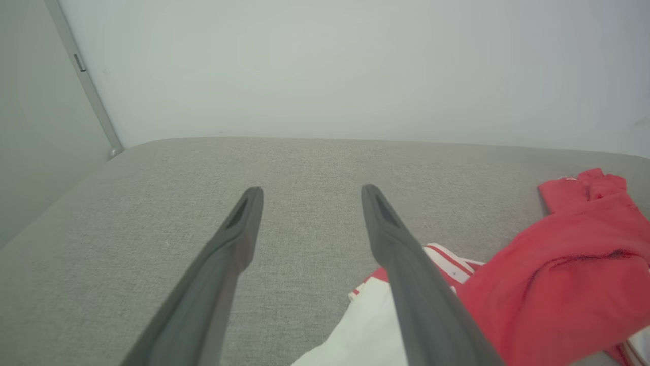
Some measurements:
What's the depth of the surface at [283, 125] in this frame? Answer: About 62.0 centimetres.
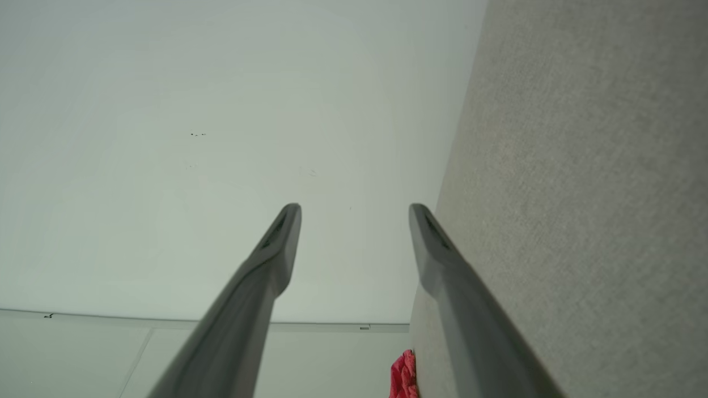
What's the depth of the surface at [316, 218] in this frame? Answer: About 75.6 centimetres.
